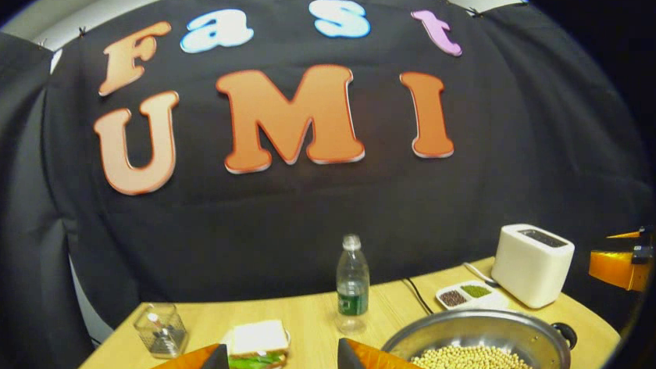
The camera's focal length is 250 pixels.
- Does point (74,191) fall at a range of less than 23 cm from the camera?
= no
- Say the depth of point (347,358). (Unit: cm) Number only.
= 10.7
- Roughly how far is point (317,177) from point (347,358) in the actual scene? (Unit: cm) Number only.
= 57.3
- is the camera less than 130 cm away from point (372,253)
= yes
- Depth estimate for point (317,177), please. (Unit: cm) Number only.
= 66.4
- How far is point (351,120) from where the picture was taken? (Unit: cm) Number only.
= 66.6
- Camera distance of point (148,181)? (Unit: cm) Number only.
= 59.7
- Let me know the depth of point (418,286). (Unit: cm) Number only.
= 55.0
